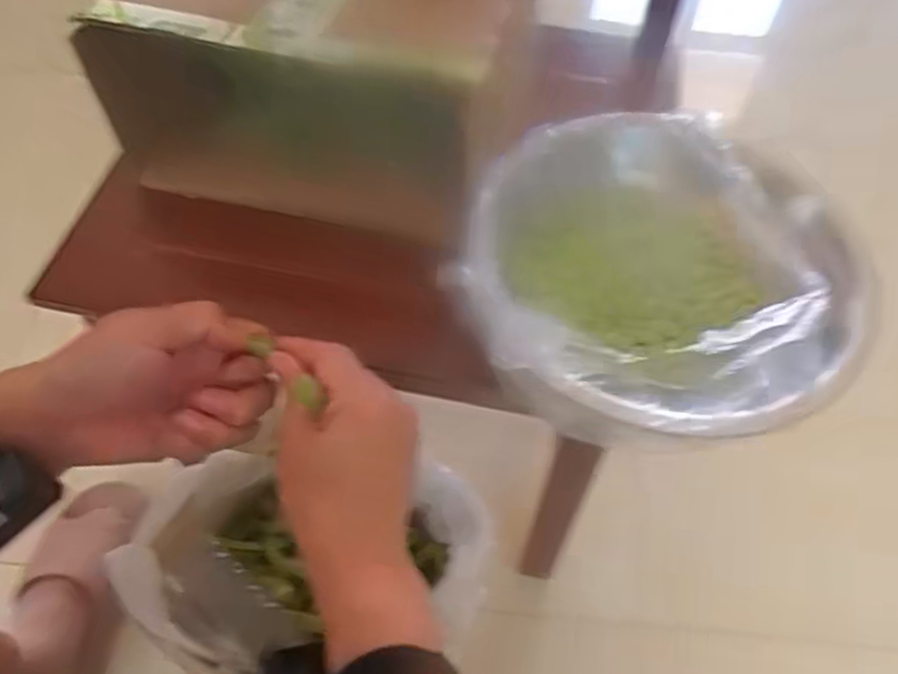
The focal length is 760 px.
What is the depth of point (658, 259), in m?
0.446
